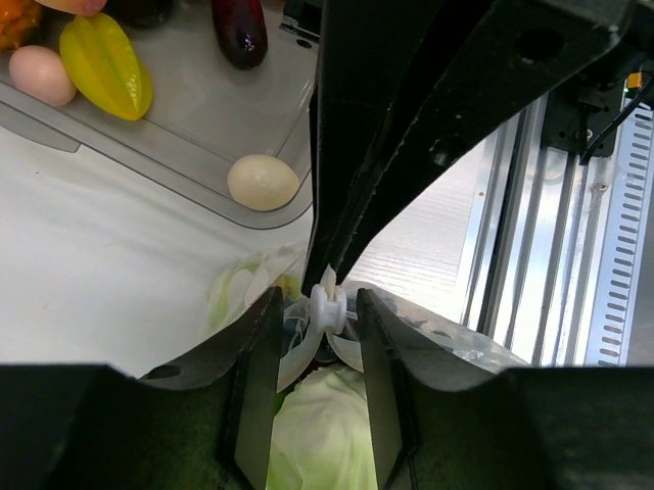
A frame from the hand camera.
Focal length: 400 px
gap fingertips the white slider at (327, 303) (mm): 3
